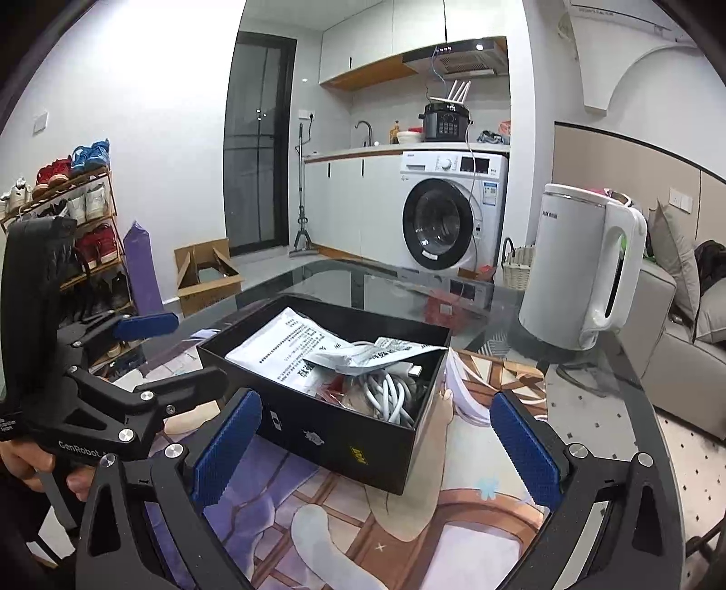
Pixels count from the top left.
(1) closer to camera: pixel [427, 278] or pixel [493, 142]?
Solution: pixel [427, 278]
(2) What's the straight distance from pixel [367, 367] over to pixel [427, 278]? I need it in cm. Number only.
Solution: 45.4
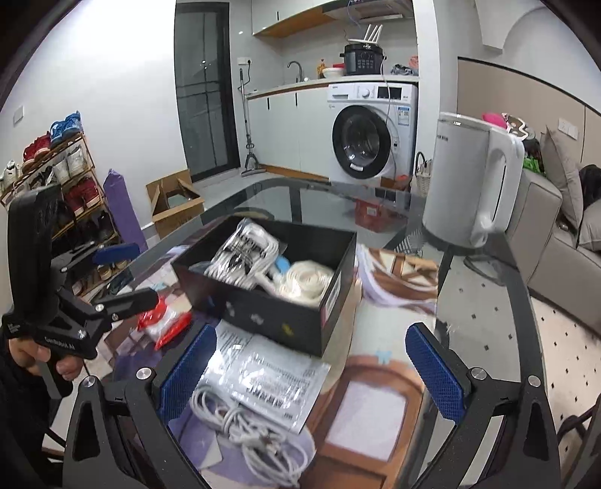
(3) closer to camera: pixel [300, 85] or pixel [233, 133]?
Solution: pixel [300, 85]
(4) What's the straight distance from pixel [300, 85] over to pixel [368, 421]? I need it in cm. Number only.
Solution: 200.3
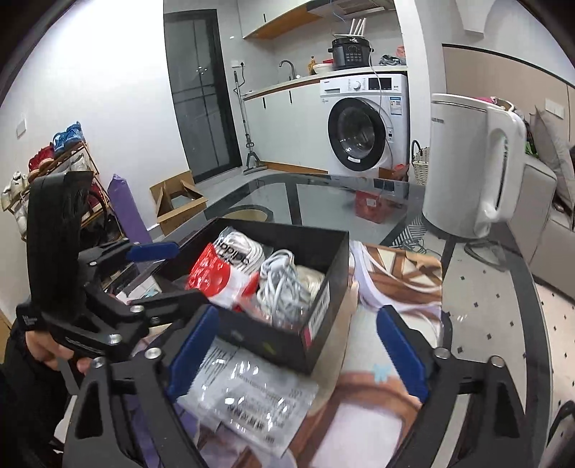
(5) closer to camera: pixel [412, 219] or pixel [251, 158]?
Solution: pixel [412, 219]
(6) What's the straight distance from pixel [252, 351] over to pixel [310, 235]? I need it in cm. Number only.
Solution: 12.8
